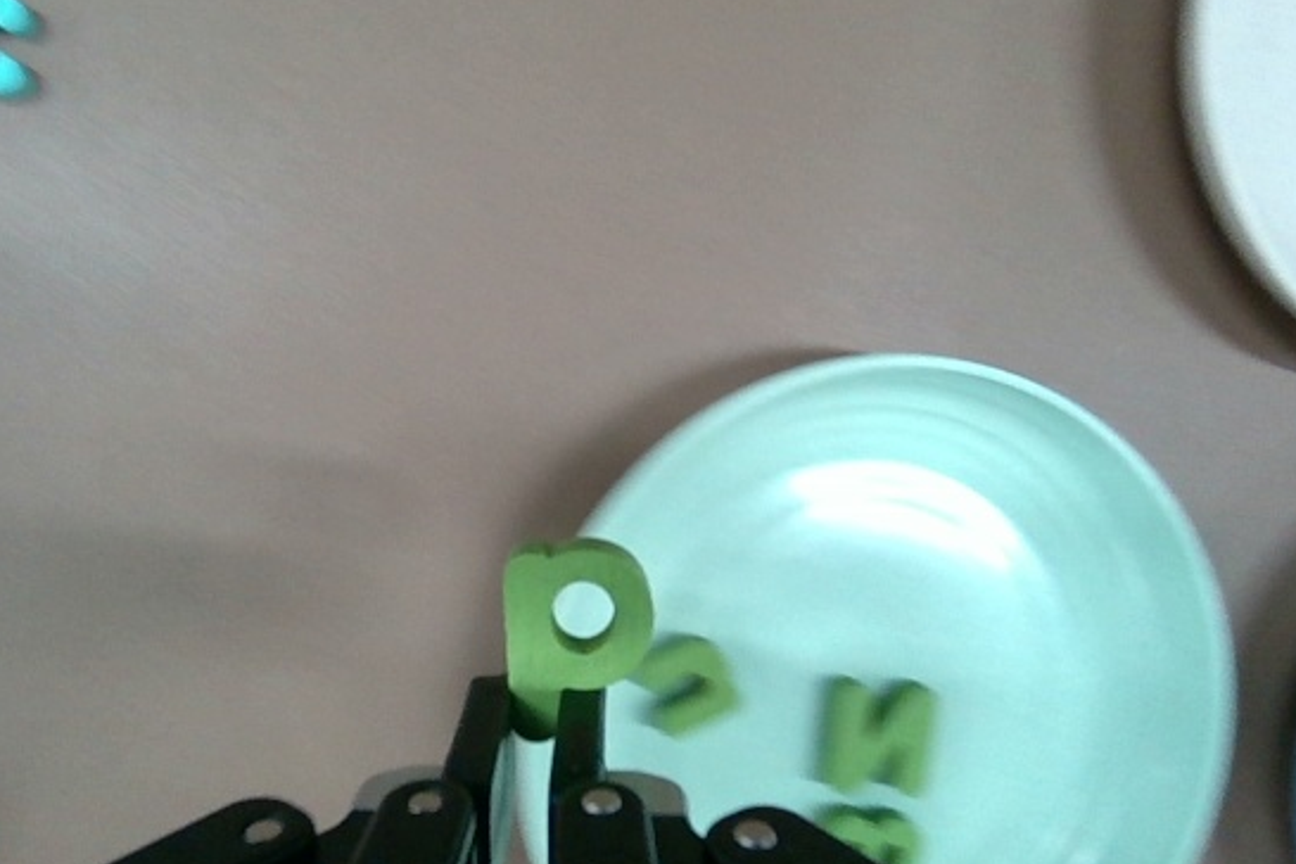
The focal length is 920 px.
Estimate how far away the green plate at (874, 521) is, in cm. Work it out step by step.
Actual size ≈ 13.3 cm
Edge pixels: (847, 806), (1018, 376)
Size in the image = √((1018 − 847)² + (806 − 376)²) = 463 px
Distance = focal length × actual size / size in the image = 920 × 13.3 / 463 = 26.4 cm
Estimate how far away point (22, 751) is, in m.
0.24
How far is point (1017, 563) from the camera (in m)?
0.27
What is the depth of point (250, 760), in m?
0.24
